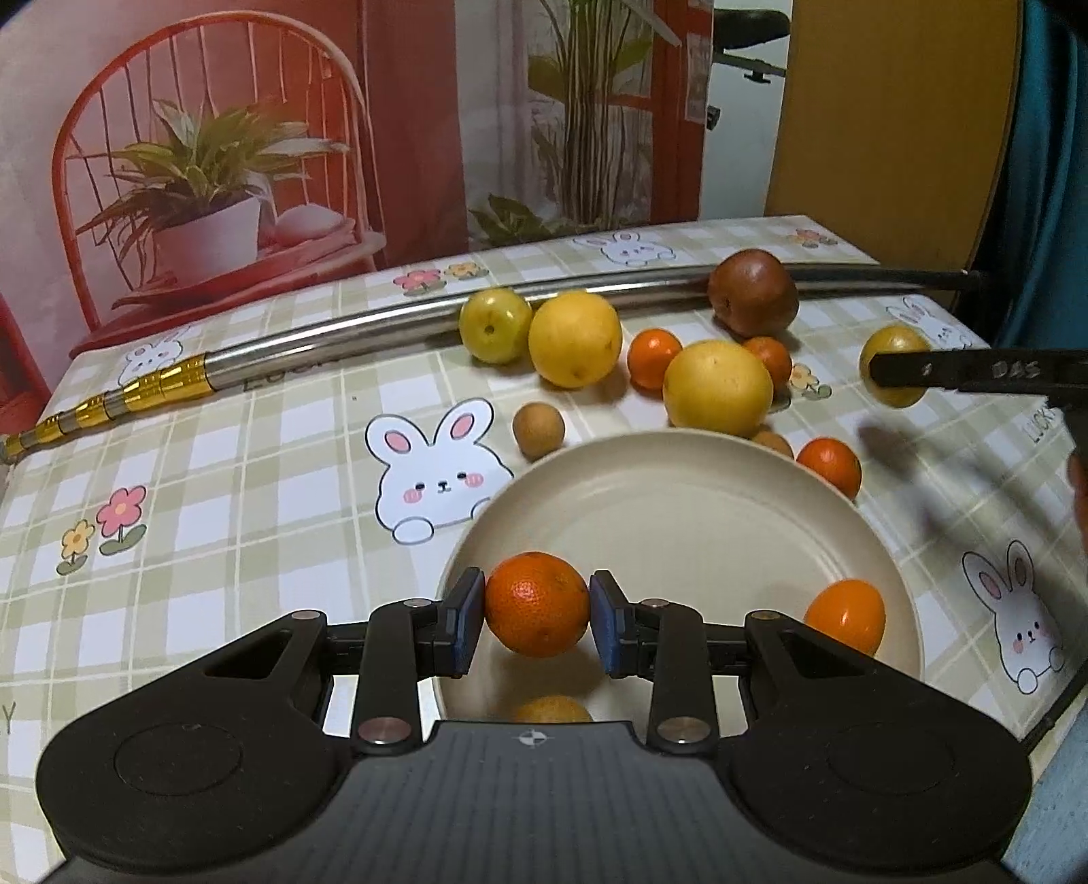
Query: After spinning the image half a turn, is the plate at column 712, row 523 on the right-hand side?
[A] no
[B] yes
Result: A
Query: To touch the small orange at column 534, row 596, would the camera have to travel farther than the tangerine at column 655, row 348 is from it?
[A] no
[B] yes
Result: A
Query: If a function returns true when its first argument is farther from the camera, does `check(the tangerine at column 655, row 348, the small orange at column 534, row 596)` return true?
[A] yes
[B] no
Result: A
